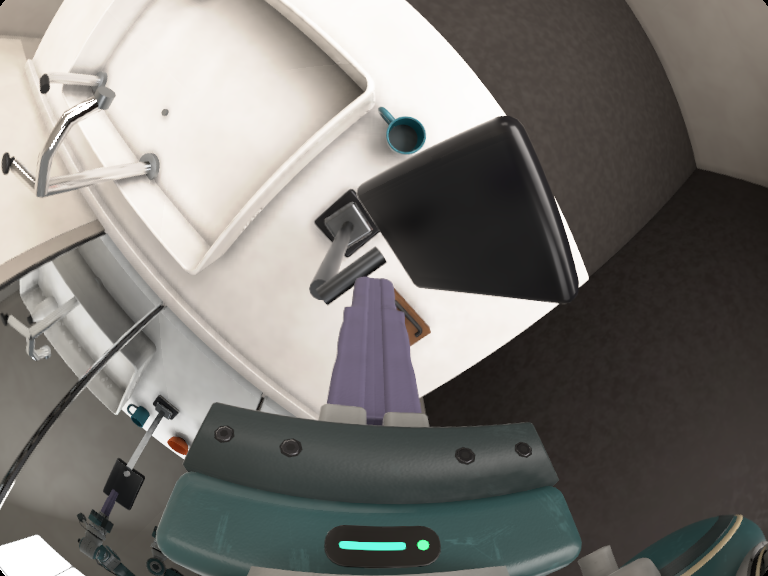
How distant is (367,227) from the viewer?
513 mm

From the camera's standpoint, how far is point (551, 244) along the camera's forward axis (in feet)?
0.443

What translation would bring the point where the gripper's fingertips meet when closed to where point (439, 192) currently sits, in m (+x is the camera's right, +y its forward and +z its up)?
(0.041, 0.003, 0.061)

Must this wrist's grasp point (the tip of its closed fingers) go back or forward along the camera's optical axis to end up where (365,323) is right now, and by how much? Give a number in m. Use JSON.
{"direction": "back", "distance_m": 0.051}

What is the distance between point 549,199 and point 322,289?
7.21 inches

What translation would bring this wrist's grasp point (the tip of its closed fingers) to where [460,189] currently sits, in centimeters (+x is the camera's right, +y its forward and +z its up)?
(5.1, -1.2, 5.9)

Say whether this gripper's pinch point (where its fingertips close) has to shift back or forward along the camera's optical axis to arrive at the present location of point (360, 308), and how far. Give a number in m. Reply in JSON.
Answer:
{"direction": "back", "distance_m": 0.040}

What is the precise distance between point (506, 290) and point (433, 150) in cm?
10.5

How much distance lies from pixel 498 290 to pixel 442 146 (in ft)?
0.347

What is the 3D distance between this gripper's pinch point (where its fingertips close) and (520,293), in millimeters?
98

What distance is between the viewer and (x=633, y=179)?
1.276m

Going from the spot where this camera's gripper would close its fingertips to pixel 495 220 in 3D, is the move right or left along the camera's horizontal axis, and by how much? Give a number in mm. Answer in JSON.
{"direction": "right", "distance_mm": 70}

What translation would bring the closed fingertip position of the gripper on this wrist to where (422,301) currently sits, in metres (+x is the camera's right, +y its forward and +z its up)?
(0.089, 0.446, -0.027)

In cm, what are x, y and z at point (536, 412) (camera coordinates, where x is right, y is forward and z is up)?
(77.5, 122.2, -63.2)

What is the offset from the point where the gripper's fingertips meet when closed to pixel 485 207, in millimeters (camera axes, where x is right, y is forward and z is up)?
(64, -16, 47)

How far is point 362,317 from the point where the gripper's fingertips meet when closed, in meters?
0.048

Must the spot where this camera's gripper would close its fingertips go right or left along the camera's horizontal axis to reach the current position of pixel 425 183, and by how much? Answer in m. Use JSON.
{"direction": "right", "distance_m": 0.033}

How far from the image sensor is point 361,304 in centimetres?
13.2

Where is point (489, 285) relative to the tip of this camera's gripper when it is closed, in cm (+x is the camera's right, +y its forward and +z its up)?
(8.2, 2.9, 0.3)

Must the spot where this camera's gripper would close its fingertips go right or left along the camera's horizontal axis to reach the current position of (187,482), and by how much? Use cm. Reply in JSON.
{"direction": "left", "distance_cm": 3.0}
